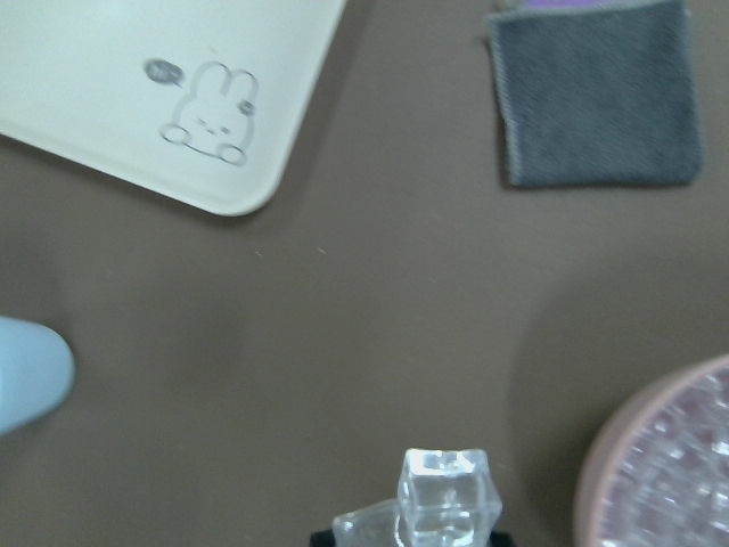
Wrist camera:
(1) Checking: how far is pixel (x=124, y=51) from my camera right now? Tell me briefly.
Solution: 36.4 cm.
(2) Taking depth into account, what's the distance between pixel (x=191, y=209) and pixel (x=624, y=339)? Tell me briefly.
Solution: ~29.3 cm
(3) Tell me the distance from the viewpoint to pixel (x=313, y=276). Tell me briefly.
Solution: Looks like 34.4 cm.
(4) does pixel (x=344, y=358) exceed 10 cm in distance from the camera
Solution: yep
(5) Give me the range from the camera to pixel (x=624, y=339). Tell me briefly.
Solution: Looks like 33.3 cm.
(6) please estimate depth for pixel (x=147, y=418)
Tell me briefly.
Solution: The depth is 34.0 cm.
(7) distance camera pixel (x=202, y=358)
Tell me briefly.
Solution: I'd estimate 34.2 cm.
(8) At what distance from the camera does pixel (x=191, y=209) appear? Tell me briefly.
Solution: Close to 35.2 cm.
